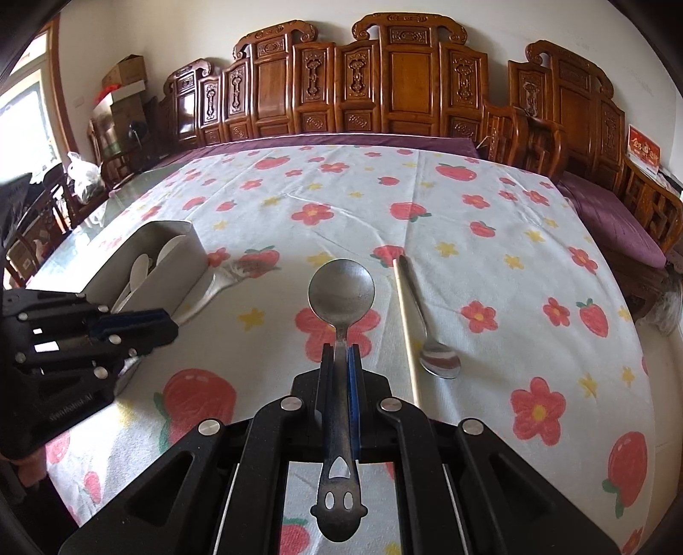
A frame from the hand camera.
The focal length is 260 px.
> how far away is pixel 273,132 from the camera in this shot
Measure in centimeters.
Close to 118.7 cm.
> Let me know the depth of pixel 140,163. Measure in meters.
Looks like 1.282 m.
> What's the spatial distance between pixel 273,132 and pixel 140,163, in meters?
Somewhere around 1.041 m.
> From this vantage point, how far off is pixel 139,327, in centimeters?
Pixel 139,327 sits about 12.0 cm away.
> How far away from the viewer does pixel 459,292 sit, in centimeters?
Roughly 22.5 cm.
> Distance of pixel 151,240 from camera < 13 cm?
Nope.
